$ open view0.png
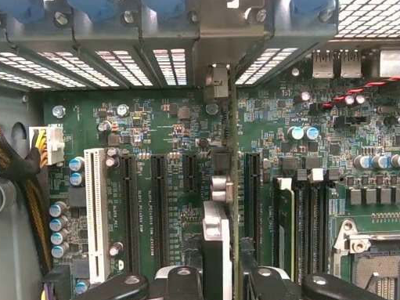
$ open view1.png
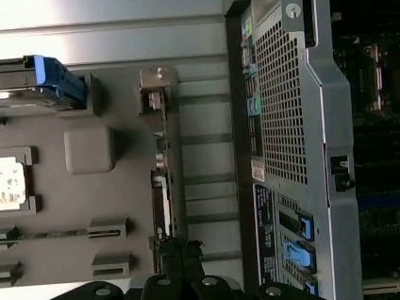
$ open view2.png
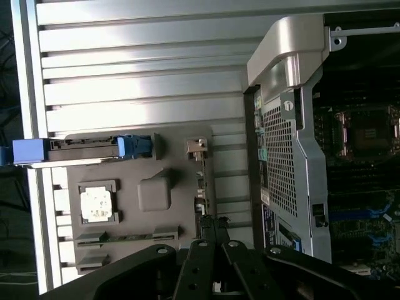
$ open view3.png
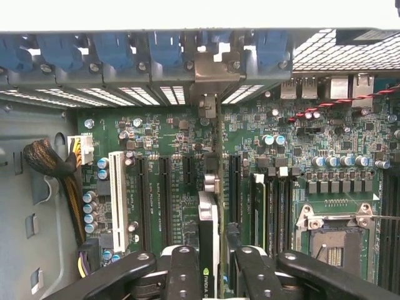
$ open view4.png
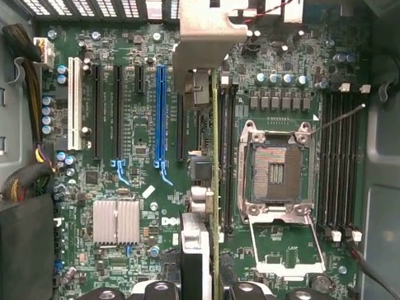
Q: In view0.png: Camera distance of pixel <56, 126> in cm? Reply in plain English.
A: From where the picture was taken, pixel <56, 126> is about 20.2 centimetres away.
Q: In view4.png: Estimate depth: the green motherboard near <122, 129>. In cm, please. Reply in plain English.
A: The range from the camera to the green motherboard near <122, 129> is 31.4 centimetres.
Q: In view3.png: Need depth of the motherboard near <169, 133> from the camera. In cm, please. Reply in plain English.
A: The motherboard near <169, 133> has a depth from the camera of 21.7 centimetres.
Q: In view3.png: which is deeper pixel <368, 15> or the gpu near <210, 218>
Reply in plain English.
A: Of pixel <368, 15> and the gpu near <210, 218>, the one sitting further away is the gpu near <210, 218>.
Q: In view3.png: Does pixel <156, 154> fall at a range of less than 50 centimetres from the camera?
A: Yep
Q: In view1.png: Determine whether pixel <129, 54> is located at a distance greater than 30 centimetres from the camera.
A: Yep
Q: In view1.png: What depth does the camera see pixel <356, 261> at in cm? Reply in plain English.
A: From where the picture was taken, pixel <356, 261> is about 21.7 centimetres away.
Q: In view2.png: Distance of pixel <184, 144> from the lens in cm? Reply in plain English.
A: From where the picture was taken, pixel <184, 144> is about 36.6 centimetres away.
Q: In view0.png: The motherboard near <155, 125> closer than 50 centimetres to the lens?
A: Yep
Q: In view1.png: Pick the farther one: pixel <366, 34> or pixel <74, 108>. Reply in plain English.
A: From the camera's viewpoint, the farther of pixel <366, 34> and pixel <74, 108> is pixel <366, 34>.
